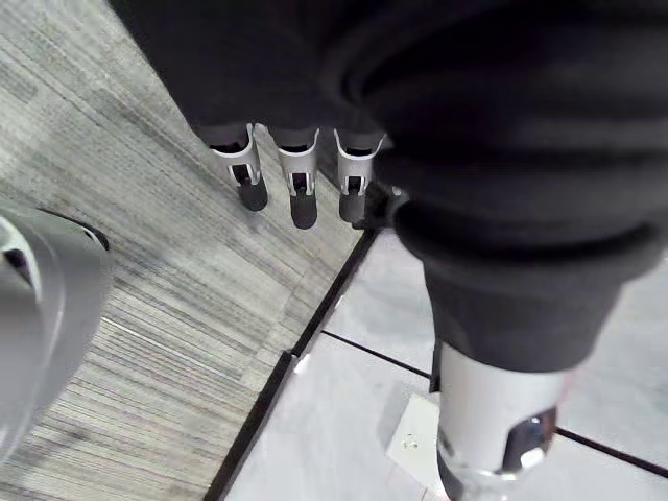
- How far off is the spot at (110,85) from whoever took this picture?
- Estimated at 0.464 metres.
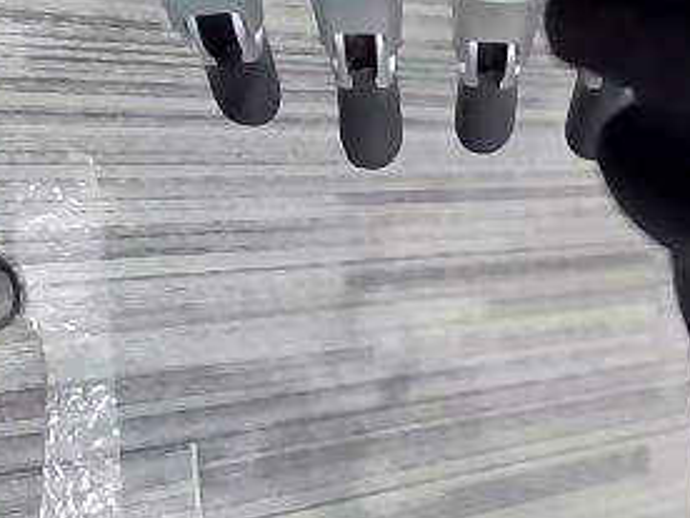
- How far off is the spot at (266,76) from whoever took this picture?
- Estimated at 0.169 metres.
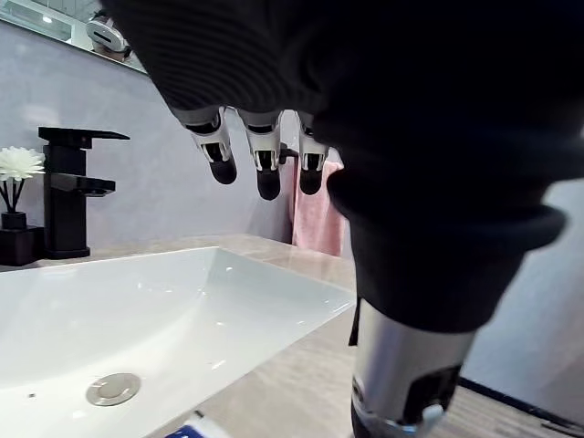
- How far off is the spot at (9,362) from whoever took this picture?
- Estimated at 0.284 metres.
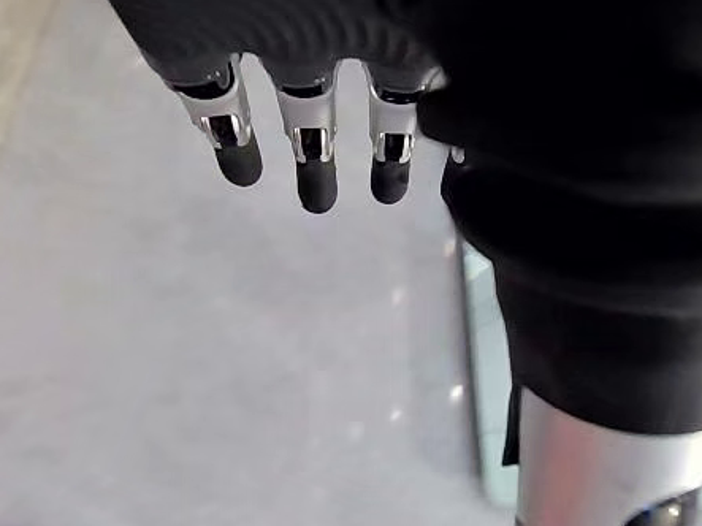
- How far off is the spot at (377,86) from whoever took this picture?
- Estimated at 0.139 metres.
